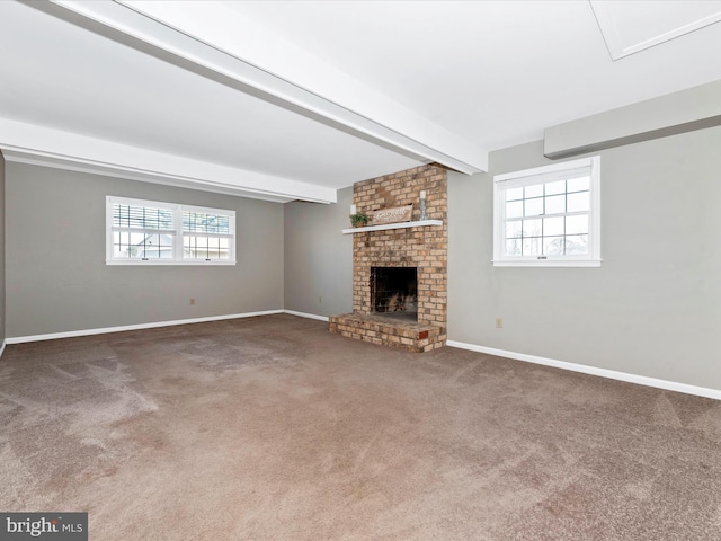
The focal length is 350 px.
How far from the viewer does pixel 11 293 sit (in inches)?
189

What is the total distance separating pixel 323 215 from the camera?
22.5 feet

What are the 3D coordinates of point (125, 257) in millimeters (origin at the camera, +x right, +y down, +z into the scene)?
(-3874, -214, 5746)

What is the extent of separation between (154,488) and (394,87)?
3.09 meters

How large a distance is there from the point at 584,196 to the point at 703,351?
1.72 m

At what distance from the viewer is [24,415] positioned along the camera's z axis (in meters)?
2.55

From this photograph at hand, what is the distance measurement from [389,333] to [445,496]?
2990 mm

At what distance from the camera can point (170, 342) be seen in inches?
195

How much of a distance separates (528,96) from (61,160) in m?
5.20

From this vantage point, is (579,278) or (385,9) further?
(579,278)

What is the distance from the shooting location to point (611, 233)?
3447 mm

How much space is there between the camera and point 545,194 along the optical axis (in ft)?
13.0

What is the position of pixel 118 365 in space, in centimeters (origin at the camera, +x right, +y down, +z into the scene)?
(-265, 104, 382)

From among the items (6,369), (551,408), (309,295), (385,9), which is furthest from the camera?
(309,295)

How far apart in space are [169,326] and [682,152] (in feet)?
23.6

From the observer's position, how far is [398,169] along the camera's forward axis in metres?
5.20

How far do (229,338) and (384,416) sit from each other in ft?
11.1

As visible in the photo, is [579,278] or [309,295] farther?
[309,295]

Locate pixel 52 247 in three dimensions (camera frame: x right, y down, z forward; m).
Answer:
(-4.49, -0.34, 5.08)

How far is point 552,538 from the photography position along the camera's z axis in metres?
1.44

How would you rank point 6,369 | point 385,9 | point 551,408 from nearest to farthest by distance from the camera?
point 385,9
point 551,408
point 6,369

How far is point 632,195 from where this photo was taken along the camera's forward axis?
331cm

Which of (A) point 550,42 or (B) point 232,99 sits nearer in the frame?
(A) point 550,42
